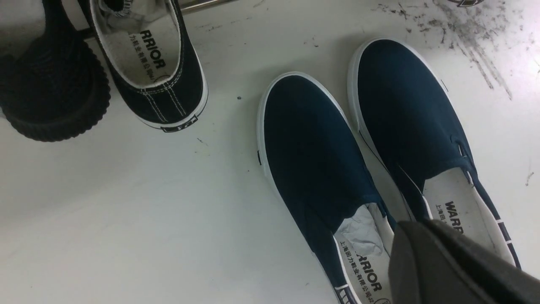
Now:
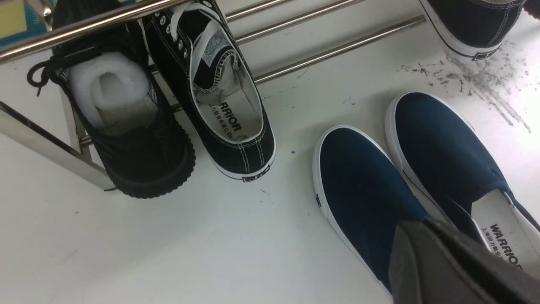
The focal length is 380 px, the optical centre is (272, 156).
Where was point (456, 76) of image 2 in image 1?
[440, 24]
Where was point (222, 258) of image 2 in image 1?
[144, 213]
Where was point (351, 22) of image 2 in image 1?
out of view
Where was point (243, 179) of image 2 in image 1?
[162, 129]
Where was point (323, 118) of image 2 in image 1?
[279, 61]
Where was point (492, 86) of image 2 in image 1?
[479, 40]
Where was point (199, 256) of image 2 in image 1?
[118, 210]
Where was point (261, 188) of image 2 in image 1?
[198, 137]
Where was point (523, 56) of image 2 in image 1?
[521, 6]
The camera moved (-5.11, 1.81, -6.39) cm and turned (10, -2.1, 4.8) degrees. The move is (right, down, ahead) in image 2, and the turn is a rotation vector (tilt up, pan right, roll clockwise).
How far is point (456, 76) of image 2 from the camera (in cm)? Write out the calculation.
In image 1: (440, 24)
Lens distortion: small
With the camera's turn undone = (440, 24) rotated by (-10, 2.1, -4.8) degrees = (440, 80)
Shift in x = 440 - 456 = -16 px
Pixels from centre = 440 - 272 = 168 px
Depth = (focal length * move right - pixels from centre * move ahead) / shift = (380 * (-5.11) - 168 * (-6.39)) / (-16) = (-1941.8 - (-1073.52)) / (-16) = -868.28 / (-16) = 54.3 cm
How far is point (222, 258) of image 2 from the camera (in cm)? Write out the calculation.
In image 1: (144, 213)
Lens distortion: small
With the camera's turn undone = (144, 213) rotated by (-10, 2.1, -4.8) degrees = (162, 293)
Shift in x = 162 - 222 = -60 px
Pixels from centre = 162 - 272 = -110 px
Depth = (focal length * move right - pixels from centre * move ahead) / shift = (380 * (-5.11) - (-110) * (-6.39)) / (-60) = (-1941.8 - 702.9) / (-60) = -2644.7 / (-60) = 44.1 cm
